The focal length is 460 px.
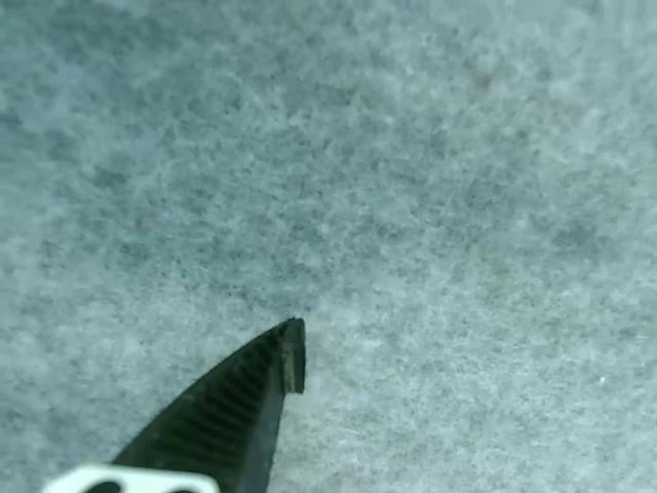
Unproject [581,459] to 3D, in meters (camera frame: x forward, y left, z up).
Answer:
(0.146, -0.076, -0.067)

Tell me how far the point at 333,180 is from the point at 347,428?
7.4 centimetres

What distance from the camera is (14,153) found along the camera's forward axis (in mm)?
115

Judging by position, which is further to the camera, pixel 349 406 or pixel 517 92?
pixel 349 406

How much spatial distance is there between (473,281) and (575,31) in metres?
0.066

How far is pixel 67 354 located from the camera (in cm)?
13.1

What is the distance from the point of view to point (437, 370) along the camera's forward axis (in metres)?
0.136

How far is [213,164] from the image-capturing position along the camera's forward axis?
118 millimetres

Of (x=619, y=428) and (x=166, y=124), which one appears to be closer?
(x=166, y=124)

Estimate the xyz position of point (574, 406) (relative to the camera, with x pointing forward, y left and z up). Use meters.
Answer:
(0.141, -0.071, -0.048)

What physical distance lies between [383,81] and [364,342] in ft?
0.230

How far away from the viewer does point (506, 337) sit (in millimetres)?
134

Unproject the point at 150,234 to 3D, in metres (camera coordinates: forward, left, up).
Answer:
(0.122, 0.050, 0.003)

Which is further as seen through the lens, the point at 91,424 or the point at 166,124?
the point at 91,424

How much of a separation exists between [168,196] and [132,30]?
3.9cm

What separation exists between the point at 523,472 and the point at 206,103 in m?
0.144

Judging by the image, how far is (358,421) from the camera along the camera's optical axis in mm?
138

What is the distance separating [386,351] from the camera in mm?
133

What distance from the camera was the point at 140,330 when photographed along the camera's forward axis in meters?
0.129

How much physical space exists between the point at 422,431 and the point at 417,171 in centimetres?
7.9

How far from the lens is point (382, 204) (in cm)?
12.2
